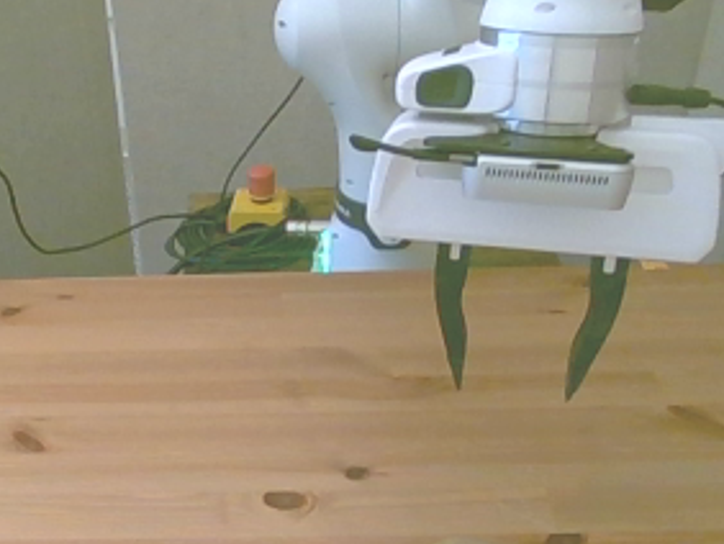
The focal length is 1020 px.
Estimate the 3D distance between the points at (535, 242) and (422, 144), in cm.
8.7
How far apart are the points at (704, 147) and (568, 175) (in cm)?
7.0
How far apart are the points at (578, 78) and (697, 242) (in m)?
0.12
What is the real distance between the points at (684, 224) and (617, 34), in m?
0.11
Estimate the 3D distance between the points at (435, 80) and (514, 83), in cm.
4.3
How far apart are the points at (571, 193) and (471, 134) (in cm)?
6.7
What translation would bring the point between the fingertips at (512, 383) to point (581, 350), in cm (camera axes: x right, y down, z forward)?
3.3, -2.1, -3.1
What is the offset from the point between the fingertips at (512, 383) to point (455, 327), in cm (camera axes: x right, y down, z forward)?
-3.9, -3.5, -1.7
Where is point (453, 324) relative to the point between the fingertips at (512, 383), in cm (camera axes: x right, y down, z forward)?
-4.1, -3.7, -1.7
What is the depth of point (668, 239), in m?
0.57
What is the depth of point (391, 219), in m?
0.60
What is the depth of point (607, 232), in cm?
57.6
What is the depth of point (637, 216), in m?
0.57
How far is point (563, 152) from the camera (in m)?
0.55
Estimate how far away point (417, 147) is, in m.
0.58
